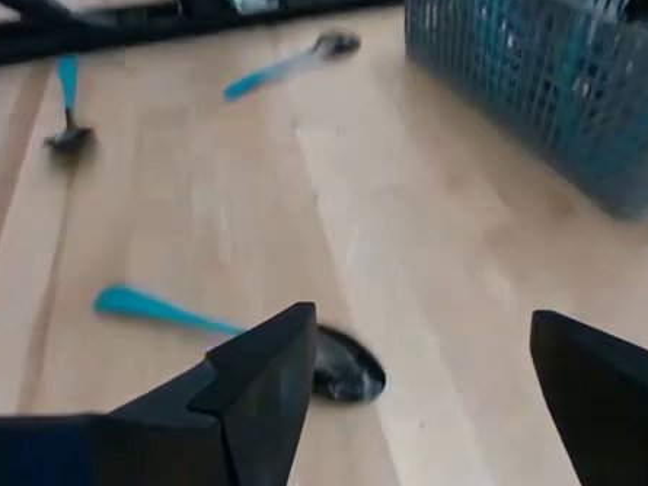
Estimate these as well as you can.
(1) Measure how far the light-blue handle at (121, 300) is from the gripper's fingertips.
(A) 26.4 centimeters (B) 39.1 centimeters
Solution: A
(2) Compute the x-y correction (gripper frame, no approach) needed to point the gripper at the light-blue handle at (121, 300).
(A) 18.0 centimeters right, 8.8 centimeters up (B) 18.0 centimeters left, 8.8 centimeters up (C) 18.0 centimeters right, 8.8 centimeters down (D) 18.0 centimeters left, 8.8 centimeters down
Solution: D
